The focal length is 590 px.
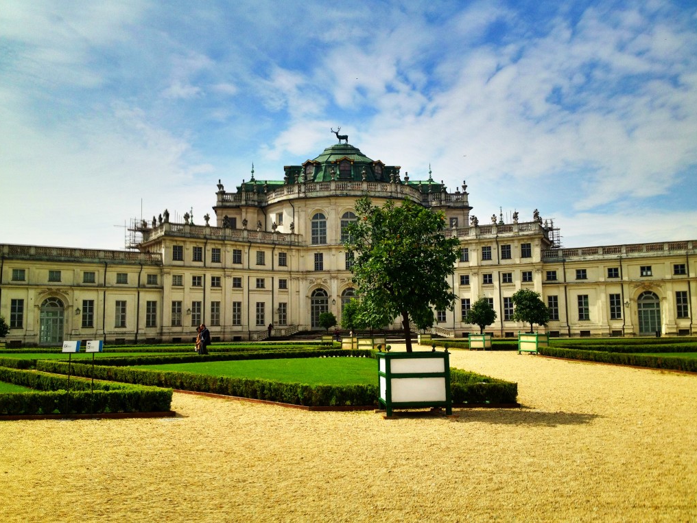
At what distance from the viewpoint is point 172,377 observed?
17.7 m

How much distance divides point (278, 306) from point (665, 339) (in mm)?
31783

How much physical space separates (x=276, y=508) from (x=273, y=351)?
22266 mm

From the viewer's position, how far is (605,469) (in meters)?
8.39

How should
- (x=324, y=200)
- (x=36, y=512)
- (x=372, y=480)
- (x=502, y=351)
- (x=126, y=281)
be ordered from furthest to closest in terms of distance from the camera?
1. (x=324, y=200)
2. (x=126, y=281)
3. (x=502, y=351)
4. (x=372, y=480)
5. (x=36, y=512)

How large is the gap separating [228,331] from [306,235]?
12.2m

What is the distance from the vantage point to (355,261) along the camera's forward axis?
17250 mm

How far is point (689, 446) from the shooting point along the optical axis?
984 cm

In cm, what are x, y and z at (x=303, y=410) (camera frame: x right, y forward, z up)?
(-104, 1362, -347)

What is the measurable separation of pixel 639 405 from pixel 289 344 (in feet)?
83.1

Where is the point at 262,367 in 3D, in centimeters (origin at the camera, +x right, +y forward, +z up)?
(-321, 2188, -396)

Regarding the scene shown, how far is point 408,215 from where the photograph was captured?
54.8ft

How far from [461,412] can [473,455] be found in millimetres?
4307

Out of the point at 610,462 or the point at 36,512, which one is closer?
the point at 36,512

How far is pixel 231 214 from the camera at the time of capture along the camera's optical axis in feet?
203

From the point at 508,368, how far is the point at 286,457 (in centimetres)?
1635

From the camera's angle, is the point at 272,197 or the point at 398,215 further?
the point at 272,197

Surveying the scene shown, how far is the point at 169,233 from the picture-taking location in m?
48.3

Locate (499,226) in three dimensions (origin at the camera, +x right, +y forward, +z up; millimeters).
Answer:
(13551, 52703, 3181)

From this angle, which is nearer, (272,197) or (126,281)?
(126,281)

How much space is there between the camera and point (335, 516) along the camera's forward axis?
21.7 feet

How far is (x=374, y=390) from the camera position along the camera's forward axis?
45.2 ft

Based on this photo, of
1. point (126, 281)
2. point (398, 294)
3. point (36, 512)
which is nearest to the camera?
point (36, 512)
